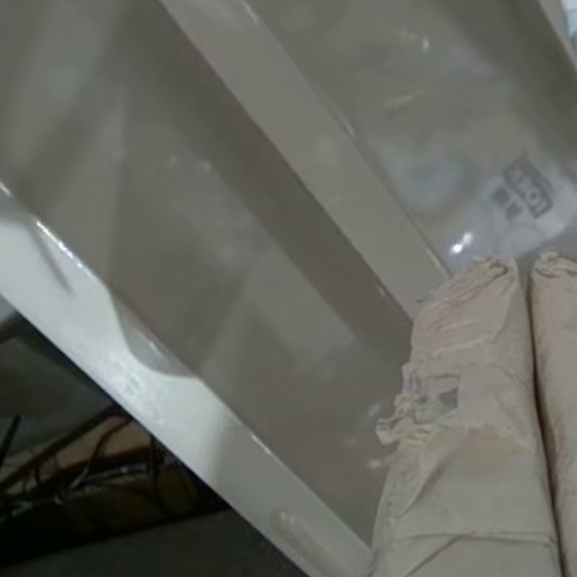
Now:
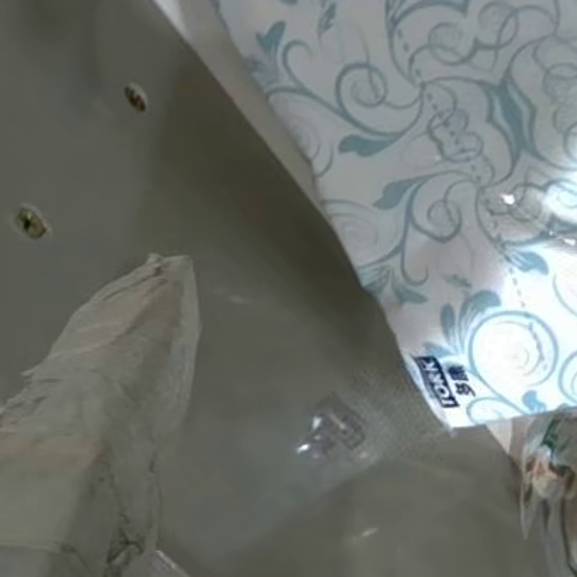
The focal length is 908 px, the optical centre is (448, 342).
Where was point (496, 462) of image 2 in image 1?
out of view
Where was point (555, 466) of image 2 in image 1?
out of view
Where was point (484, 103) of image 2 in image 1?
out of view
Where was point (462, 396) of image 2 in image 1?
out of view
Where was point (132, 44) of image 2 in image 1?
out of view
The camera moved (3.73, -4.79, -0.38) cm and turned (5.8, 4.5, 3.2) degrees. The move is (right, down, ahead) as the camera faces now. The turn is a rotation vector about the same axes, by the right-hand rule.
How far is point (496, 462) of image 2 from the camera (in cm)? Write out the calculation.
Same point in image 1: out of view, so can't triangulate
Depth by eye ≈ 35.7 cm
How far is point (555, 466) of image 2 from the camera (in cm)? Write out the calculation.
Same point in image 1: out of view, so can't triangulate
Depth by eye ≈ 35.7 cm
